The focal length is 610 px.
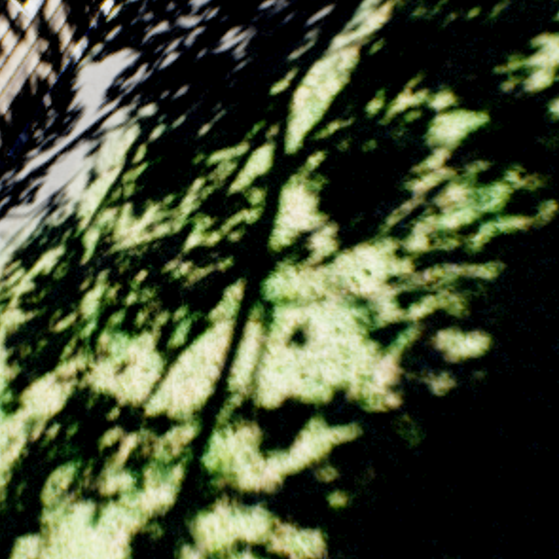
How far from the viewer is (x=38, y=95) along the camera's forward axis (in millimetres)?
9235

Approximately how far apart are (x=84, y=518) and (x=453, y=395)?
337cm

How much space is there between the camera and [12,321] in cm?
727

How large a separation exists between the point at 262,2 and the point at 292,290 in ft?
14.5

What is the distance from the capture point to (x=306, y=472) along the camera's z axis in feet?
15.5

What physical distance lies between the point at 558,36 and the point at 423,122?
4.09 feet

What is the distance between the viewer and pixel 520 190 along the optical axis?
195 inches

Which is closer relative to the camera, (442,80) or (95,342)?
(442,80)

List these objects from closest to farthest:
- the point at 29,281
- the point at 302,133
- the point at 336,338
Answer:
the point at 336,338
the point at 302,133
the point at 29,281

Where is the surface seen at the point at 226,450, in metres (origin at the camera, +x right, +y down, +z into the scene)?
(-0.46, 1.39, 5.09)

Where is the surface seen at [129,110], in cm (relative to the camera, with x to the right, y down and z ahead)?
(-212, -239, 820)

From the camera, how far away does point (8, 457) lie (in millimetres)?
6214

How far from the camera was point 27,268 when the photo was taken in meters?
7.64

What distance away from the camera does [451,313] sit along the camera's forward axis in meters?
4.76

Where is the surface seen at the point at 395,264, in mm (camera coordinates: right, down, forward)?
(905, -141, 5162)

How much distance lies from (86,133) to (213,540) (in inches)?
237

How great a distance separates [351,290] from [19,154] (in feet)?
21.6

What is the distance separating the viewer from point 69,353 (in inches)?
256

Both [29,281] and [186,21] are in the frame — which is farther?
[186,21]

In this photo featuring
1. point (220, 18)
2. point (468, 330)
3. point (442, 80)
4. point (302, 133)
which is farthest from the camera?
point (220, 18)

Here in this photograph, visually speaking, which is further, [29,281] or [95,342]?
[29,281]

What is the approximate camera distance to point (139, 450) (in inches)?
216

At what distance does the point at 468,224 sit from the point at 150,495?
136 inches
